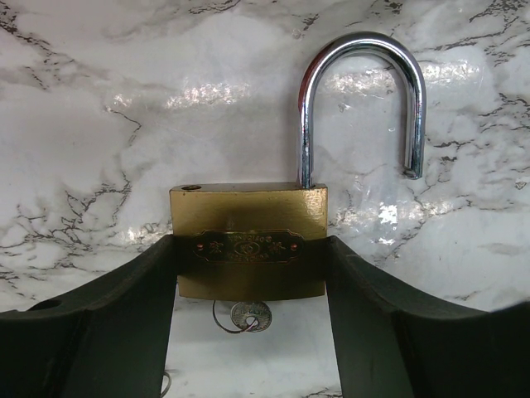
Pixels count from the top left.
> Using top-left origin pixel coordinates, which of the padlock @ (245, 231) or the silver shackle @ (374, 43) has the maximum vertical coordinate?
The padlock.
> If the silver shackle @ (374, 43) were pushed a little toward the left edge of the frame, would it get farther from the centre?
No.
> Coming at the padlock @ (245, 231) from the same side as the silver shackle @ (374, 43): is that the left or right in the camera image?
Right.
